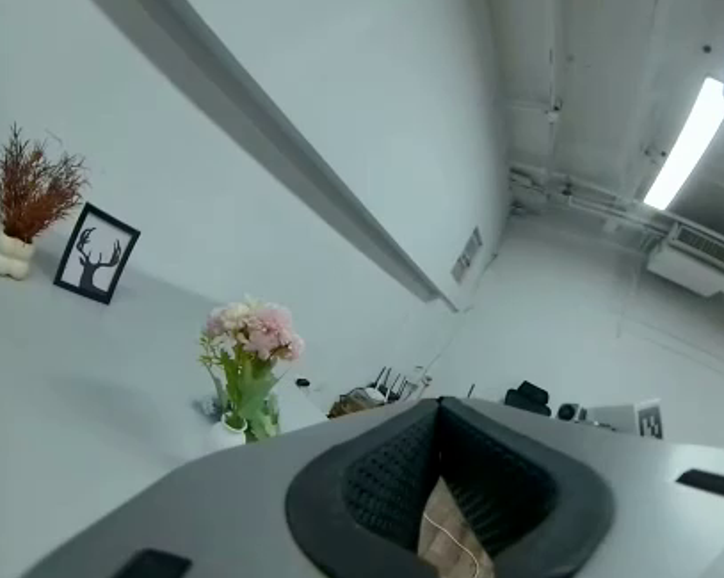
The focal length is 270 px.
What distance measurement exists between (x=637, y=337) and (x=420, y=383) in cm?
245.7

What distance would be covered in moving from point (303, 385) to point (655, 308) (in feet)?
11.694

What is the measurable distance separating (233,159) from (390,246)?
44.48 inches

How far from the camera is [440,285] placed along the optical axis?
230.6 centimetres

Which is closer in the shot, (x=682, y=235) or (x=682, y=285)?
(x=682, y=235)

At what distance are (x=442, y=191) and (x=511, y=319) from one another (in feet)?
5.946

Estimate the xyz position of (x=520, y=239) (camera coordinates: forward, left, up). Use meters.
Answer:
(2.914, -1.949, 0.629)

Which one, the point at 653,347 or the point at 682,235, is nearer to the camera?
the point at 682,235

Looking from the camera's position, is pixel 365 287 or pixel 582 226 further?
pixel 582 226

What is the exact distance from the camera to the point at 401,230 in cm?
158.5

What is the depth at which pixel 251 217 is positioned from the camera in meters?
1.112

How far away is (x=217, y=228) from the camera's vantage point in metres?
1.031

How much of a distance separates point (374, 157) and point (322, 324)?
1.017 meters

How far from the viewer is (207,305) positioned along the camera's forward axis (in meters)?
1.046

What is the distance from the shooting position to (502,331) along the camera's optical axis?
2.690 meters

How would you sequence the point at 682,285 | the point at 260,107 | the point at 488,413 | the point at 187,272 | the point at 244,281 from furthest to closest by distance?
the point at 682,285 > the point at 244,281 > the point at 187,272 > the point at 260,107 > the point at 488,413

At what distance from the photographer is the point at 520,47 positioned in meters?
1.261

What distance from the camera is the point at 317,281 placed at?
1523 mm

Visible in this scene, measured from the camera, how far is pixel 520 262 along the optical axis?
2827mm

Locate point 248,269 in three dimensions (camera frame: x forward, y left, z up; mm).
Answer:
(1201, 503, 82)

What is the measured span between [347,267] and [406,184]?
60.2 cm

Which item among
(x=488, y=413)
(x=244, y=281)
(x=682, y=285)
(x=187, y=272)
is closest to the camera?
(x=488, y=413)

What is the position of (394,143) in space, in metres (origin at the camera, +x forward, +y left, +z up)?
(1.239, -0.132, 0.730)
